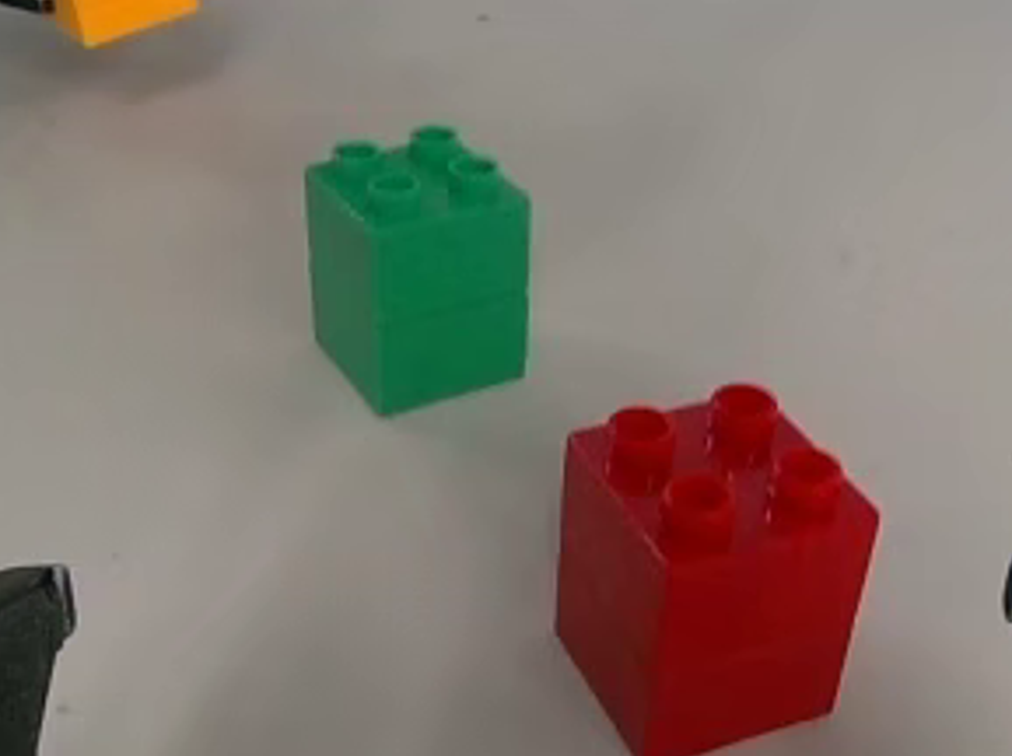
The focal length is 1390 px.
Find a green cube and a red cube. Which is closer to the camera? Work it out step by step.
Green cube: pixel (414, 225), depth ≈ 23.4 cm
Red cube: pixel (719, 540), depth ≈ 16.7 cm
Comparison: 16.7 < 23.4
Answer: red cube
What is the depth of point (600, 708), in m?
0.196
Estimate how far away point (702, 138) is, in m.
0.348
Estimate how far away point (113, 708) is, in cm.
19.5
